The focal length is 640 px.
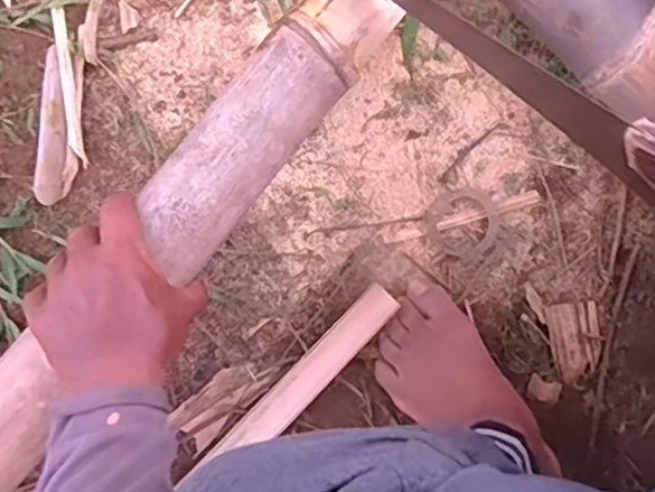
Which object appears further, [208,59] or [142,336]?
[208,59]

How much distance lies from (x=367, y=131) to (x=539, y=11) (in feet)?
0.663

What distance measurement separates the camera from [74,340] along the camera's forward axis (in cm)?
43.2

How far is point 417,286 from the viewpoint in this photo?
24.52 inches

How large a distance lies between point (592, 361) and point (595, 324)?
35 mm

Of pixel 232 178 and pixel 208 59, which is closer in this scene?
pixel 232 178

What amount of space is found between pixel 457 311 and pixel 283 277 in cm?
17.1

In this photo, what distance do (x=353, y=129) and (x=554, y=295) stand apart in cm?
25.9

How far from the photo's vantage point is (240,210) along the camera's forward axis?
490 mm

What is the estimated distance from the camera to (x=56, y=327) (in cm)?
44.5

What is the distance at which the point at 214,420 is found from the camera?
24.26 inches

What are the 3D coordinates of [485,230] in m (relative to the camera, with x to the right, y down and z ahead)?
(0.159, -0.017, 0.635)

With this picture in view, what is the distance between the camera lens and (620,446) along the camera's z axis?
0.615 meters

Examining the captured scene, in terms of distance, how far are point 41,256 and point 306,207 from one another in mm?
261

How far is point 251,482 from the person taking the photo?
274mm

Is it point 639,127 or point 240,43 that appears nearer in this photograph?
point 639,127

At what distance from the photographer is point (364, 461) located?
0.978 feet

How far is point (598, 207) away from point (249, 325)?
367mm

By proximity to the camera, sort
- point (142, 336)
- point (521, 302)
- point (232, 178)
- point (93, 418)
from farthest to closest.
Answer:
point (521, 302) > point (232, 178) > point (142, 336) > point (93, 418)

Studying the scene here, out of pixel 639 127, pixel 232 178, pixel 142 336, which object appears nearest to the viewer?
pixel 639 127

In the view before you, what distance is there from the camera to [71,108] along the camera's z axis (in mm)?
653

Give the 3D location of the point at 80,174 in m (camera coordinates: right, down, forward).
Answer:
(-0.248, -0.074, 0.652)

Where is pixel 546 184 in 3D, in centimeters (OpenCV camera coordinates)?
(22.4, -6.4, 63.9)
